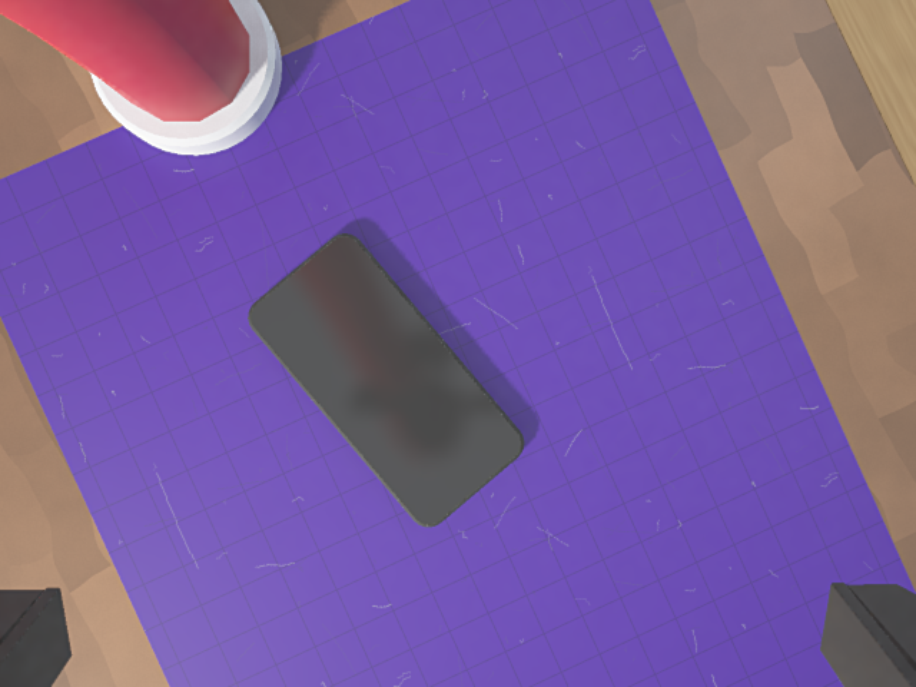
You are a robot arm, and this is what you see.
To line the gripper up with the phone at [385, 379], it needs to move 3.1 cm to the left.
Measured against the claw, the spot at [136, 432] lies left.
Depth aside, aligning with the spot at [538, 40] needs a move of 4.8 cm to the right and 8.9 cm up.
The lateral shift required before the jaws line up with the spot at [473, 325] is 1.3 cm to the right.
